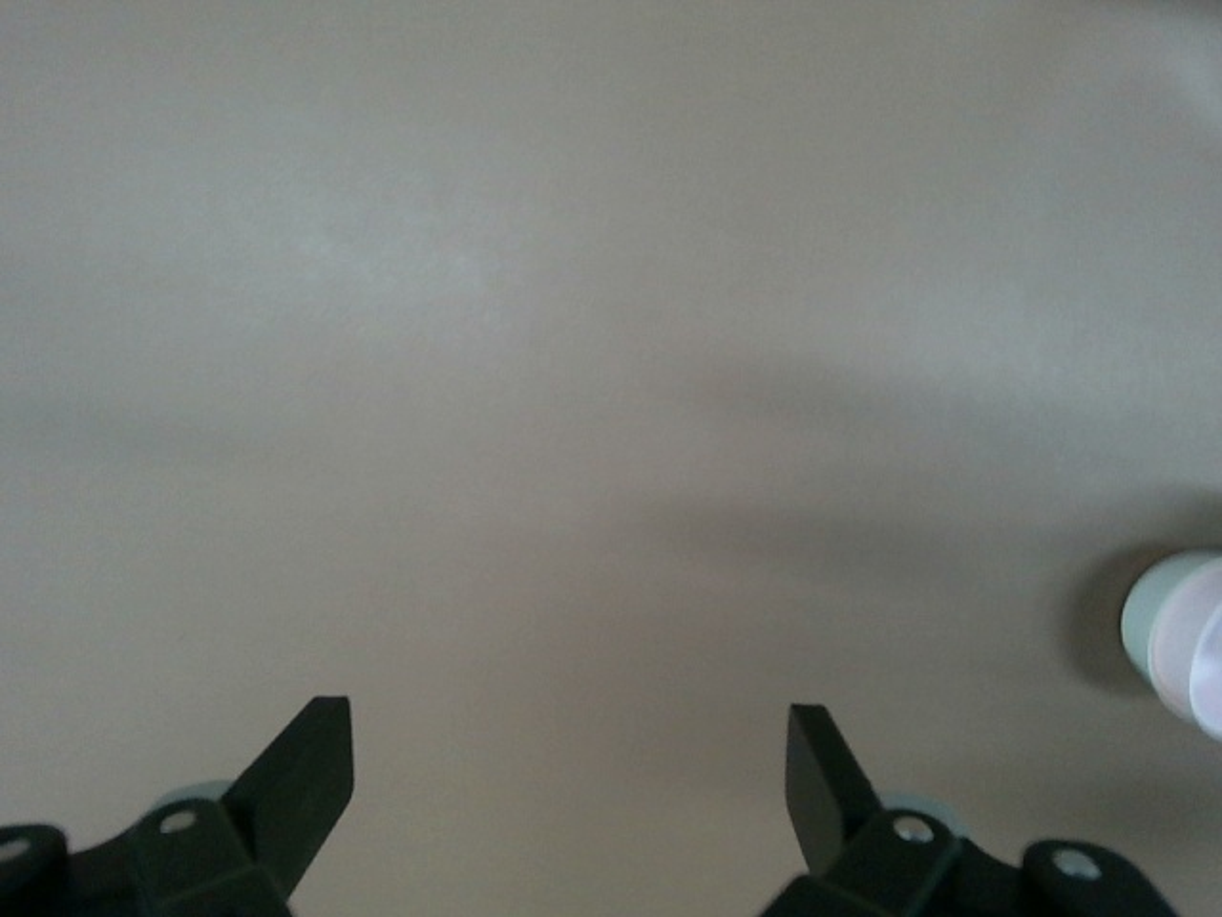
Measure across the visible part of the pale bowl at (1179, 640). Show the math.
Actual size: about 10.3 cm
Opposite edges: (1169, 556), (1169, 709)
Size in the image = 709 - 556 = 153 px
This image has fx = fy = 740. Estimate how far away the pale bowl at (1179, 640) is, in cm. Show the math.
Distance from the camera = focal length * actual size / size in the image = 740 * 10.3 / 153 = 49.8 cm
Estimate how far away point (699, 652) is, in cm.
52.5
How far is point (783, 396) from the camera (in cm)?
49.8
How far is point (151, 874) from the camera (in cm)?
9.4
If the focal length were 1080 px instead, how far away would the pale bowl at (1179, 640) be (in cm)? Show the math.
Distance from the camera = focal length * actual size / size in the image = 1080 * 10.3 / 153 = 72.7 cm
